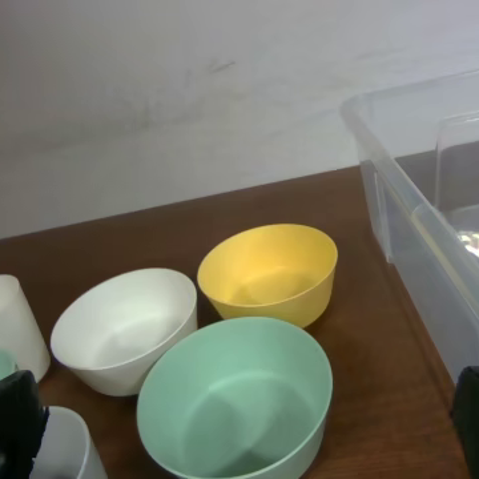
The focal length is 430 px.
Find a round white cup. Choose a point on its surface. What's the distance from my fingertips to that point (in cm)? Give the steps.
Where the fingertips would meet: at (248, 393), depth ≈ 9.5 cm
Round white cup: at (125, 321), depth ≈ 39.2 cm
Forward = object depth − fingertip depth = 39.2 − 9.5 = 29.7 cm
Right of the fingertips ≈ -11.5 cm
Down from the fingertips ≈ 4.0 cm
Straight-line distance = √(forward² + right² + down²) = √(29.7² + (-11.5)² + 4.0²) = 32.1 cm
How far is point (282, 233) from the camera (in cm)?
41.2
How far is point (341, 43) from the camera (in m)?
0.539
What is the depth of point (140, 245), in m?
0.551
